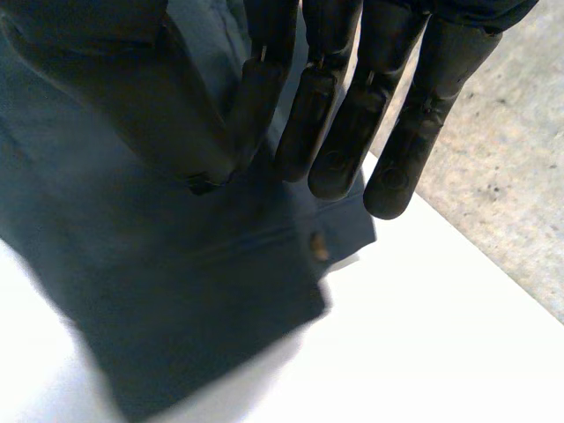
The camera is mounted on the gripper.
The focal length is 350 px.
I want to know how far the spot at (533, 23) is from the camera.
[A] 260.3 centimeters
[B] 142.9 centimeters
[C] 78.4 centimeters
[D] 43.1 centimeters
[D]
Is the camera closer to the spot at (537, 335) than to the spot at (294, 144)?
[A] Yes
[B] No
[B]
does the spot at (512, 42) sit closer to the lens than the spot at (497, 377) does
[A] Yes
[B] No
[B]
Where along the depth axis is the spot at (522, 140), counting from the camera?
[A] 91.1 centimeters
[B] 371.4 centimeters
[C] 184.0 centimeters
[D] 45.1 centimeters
[D]
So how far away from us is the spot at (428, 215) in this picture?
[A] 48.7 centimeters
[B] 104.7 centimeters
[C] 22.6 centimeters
[A]
